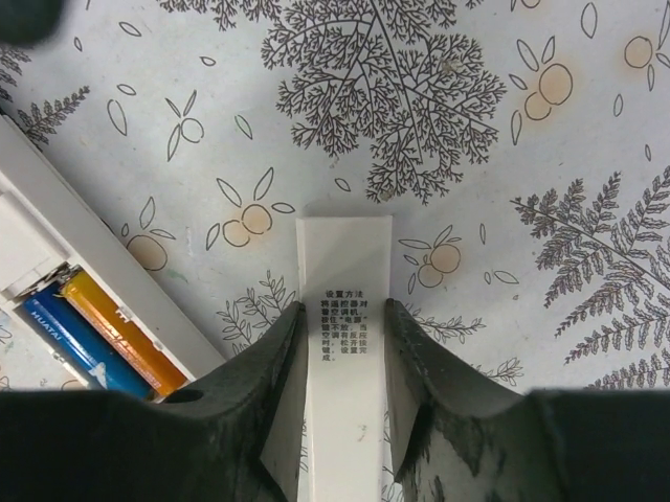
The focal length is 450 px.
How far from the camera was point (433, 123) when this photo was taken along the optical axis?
0.13m

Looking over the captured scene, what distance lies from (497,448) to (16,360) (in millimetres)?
171

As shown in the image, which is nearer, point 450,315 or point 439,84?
point 439,84

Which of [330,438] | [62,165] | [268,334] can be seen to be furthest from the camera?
[330,438]

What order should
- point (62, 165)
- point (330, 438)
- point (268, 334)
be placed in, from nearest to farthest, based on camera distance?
point (268, 334)
point (62, 165)
point (330, 438)

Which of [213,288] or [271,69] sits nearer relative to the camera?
[271,69]

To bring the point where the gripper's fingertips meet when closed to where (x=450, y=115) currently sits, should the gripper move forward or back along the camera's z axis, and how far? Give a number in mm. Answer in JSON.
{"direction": "back", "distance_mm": 19}

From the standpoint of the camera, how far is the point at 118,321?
127mm

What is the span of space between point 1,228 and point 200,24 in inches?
2.90

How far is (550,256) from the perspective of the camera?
5.74 inches

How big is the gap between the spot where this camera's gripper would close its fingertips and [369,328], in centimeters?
1.1

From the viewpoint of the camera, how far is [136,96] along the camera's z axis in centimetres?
12.8

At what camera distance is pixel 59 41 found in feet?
0.40

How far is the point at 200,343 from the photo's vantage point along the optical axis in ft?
0.48

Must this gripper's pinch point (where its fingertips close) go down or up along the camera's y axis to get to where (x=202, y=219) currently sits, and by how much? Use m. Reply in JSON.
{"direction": "up", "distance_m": 0.030}

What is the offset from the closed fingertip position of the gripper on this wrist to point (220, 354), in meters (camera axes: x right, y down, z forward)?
(-0.043, 0.015, 0.007)

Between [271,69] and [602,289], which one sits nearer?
[271,69]

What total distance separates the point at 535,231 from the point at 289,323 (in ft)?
0.27

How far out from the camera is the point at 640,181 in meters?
0.14

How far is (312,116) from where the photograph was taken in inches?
5.13

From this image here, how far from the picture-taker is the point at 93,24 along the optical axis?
12.2 cm

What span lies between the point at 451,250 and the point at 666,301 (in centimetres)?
8.0

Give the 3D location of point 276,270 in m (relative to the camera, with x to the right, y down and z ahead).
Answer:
(-0.019, 0.006, 0.146)

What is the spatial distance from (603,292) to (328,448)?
0.11 metres

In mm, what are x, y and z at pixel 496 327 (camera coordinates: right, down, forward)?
(56, 27, 154)

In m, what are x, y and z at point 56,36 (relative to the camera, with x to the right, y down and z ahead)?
(-0.075, -0.058, 0.123)

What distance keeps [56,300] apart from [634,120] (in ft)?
0.57
